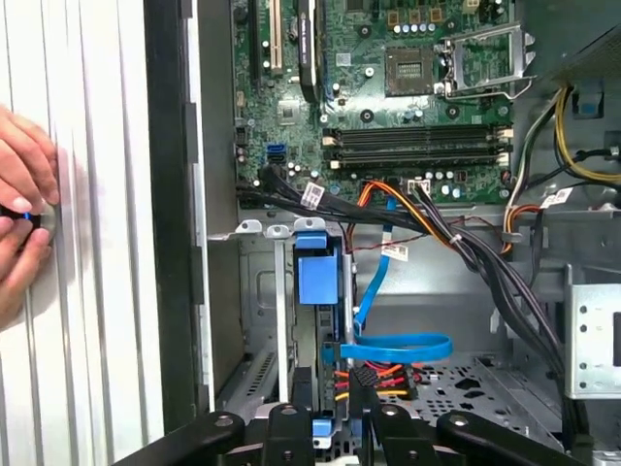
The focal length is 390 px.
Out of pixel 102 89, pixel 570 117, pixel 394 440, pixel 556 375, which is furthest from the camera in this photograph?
pixel 102 89

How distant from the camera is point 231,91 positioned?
346 mm

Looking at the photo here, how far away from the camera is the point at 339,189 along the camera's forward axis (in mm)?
346

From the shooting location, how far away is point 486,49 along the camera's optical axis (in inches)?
13.13

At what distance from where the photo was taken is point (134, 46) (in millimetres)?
380

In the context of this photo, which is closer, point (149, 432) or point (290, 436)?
point (290, 436)

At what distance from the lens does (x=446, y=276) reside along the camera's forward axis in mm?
365

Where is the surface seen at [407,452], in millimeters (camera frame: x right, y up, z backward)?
(23, -51, -90)

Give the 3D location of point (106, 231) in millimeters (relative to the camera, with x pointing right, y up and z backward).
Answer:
(-206, 6, -392)

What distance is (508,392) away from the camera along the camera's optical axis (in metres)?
0.284

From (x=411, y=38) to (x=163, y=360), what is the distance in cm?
32.5

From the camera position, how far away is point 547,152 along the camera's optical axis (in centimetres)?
34.1

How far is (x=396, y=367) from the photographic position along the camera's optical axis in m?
0.227

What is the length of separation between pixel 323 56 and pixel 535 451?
30.2 cm

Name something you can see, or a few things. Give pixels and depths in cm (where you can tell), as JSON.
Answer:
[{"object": "black power plug", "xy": [330, 385], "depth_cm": 21.3}, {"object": "flat blue data cable", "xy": [398, 346]}]

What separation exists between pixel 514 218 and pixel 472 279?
0.236 feet

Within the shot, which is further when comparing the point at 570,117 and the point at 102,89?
the point at 102,89

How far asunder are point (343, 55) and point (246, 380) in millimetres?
290
